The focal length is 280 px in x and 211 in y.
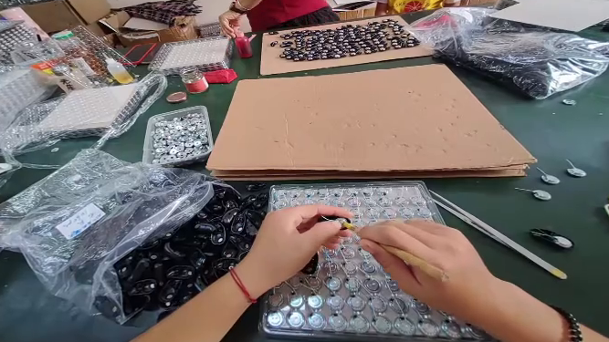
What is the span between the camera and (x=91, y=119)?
0.526 m

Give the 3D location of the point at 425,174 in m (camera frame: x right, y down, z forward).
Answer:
(0.151, 0.002, 0.401)

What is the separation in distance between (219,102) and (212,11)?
5.633 feet

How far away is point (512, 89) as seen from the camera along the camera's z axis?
52.8cm

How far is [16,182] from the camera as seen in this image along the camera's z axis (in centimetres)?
46.9

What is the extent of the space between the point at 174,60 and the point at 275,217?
0.671 metres

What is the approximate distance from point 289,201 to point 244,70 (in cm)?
50.5

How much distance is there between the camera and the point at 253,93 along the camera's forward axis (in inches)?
20.68

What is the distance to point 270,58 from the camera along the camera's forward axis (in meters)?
0.676

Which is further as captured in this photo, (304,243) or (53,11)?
(53,11)

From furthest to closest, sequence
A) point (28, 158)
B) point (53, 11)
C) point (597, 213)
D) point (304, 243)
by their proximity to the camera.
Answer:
point (53, 11), point (28, 158), point (597, 213), point (304, 243)

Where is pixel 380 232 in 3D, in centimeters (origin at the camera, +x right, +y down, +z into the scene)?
(5.5, 5.9, 24.8)

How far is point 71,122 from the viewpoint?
0.518 metres

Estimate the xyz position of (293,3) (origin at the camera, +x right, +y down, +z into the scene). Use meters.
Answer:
(-0.032, -0.722, 0.805)

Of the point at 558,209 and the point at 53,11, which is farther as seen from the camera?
the point at 53,11

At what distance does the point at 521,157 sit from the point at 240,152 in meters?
0.361

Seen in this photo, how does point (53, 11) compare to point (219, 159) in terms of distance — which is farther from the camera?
point (53, 11)

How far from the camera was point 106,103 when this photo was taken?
558 mm

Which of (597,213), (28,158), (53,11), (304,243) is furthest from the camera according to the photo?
(53,11)

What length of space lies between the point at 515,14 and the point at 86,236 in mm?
984

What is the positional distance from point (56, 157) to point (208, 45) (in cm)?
52.8

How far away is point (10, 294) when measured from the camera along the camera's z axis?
1.138 feet

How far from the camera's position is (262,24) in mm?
841
